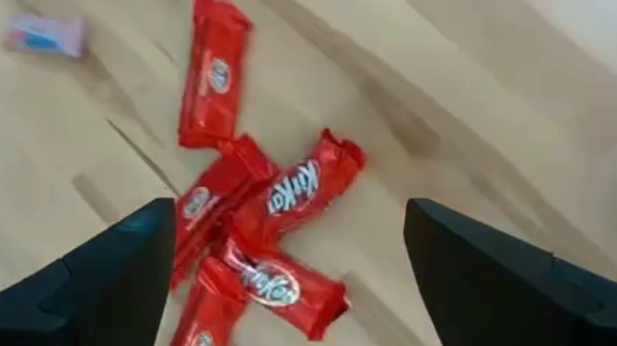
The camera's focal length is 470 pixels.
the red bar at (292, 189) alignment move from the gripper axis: 7 millimetres right; 54 millimetres down
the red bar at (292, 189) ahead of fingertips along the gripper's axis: 131 millimetres
